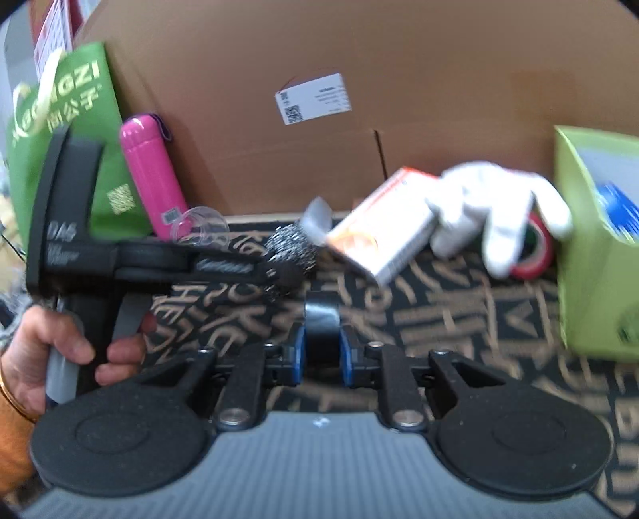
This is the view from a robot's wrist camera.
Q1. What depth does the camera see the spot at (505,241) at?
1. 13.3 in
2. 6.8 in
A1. 2

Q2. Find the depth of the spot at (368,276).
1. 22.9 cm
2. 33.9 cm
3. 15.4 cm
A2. 1

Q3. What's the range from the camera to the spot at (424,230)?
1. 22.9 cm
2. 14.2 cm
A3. 1

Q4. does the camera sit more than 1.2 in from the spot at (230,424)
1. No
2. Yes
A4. 2

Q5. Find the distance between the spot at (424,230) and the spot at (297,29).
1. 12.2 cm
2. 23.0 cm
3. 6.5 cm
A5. 2

